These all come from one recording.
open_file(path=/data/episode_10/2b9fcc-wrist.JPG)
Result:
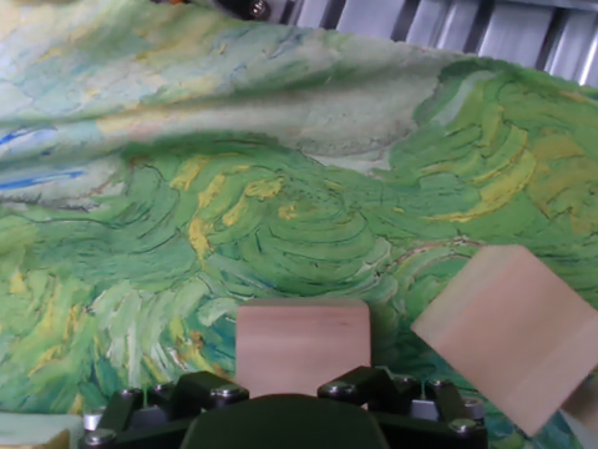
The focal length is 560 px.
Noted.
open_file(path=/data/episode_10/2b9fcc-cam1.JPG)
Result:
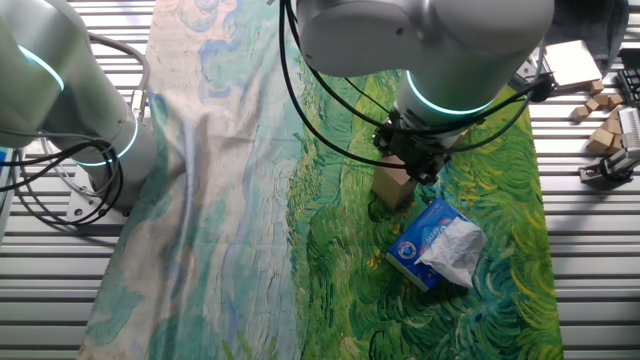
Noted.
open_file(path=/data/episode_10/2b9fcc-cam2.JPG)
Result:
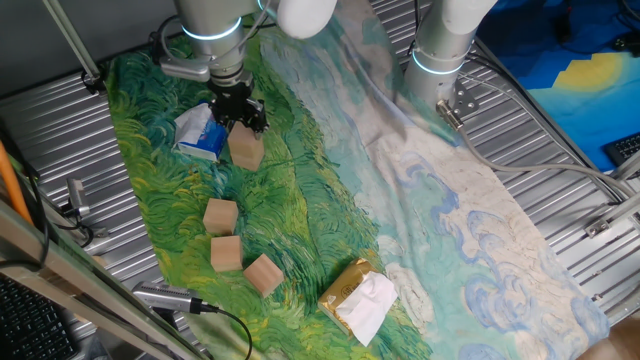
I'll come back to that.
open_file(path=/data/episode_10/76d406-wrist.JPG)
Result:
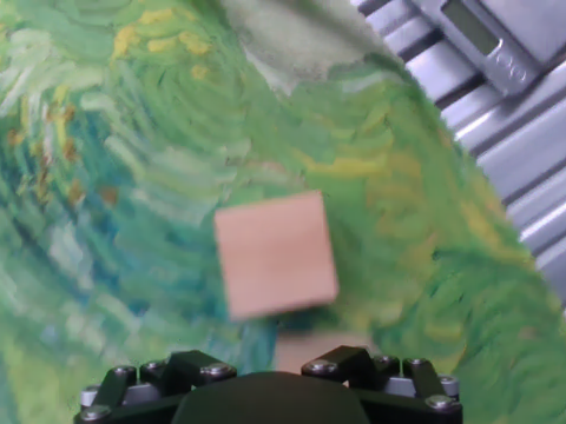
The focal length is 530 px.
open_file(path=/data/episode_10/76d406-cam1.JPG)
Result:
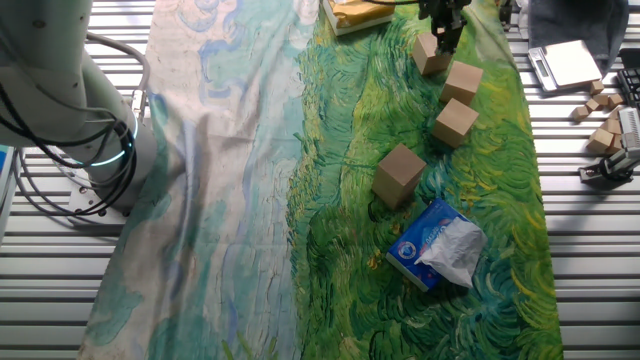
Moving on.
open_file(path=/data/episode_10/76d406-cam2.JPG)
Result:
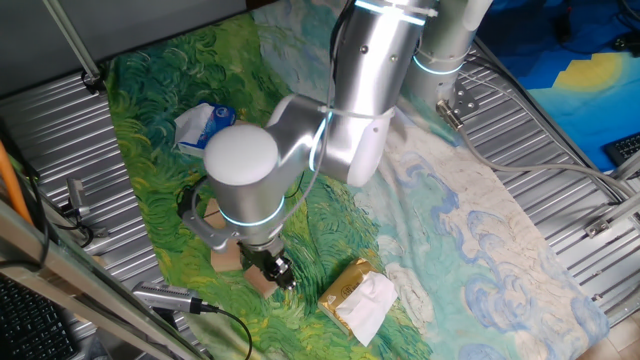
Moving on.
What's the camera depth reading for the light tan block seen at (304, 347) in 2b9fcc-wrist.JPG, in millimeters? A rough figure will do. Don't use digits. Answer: two hundred fifty-three millimetres
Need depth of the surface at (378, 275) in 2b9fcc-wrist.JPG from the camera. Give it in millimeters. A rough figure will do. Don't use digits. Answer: three hundred nine millimetres
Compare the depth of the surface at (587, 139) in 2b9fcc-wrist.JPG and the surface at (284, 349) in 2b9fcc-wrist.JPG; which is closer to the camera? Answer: the surface at (284, 349) in 2b9fcc-wrist.JPG
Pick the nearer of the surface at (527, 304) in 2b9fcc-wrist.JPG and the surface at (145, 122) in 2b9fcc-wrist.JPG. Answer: the surface at (527, 304) in 2b9fcc-wrist.JPG
